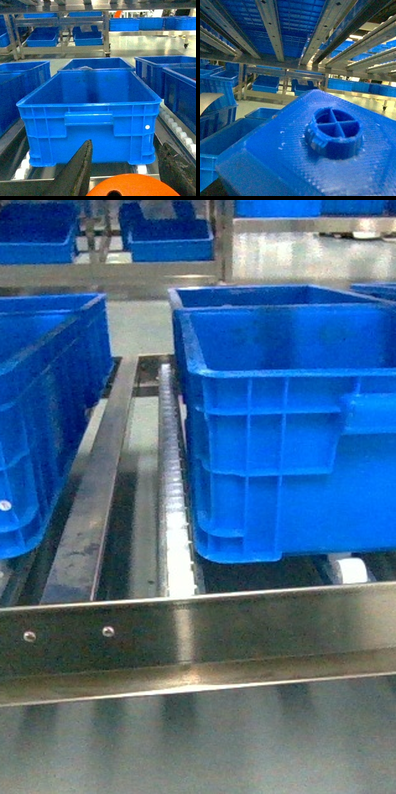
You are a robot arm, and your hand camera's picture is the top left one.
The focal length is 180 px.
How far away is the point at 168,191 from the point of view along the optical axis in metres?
0.072

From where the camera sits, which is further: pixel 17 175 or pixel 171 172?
pixel 17 175

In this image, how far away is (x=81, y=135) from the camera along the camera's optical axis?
40.9 cm

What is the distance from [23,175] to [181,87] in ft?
1.862

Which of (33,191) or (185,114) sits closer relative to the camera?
(33,191)

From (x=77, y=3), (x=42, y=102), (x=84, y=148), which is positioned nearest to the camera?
(x=84, y=148)

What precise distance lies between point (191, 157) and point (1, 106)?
0.617 metres

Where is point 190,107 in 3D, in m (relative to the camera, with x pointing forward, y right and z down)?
(0.586, 0.305, 0.030)

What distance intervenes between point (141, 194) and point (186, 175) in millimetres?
23

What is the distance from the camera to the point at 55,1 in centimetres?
99.7

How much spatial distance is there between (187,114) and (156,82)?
28.1 centimetres

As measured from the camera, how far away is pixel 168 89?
2.536 ft

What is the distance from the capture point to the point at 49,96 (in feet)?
2.035

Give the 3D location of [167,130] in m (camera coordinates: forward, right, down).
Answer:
(0.672, 0.263, 0.123)

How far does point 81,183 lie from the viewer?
66mm

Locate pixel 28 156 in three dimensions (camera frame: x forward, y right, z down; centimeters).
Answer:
(49.5, -19.1, 16.1)

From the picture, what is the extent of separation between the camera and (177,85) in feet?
2.221

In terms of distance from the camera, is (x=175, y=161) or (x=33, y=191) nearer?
(x=175, y=161)

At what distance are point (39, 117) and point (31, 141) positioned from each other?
0.075 metres

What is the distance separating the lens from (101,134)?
0.410 metres

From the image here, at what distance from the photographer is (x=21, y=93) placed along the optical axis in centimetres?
79.0

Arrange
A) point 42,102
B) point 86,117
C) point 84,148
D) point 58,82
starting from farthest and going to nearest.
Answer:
point 58,82
point 42,102
point 86,117
point 84,148

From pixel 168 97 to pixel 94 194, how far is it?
77.9 cm
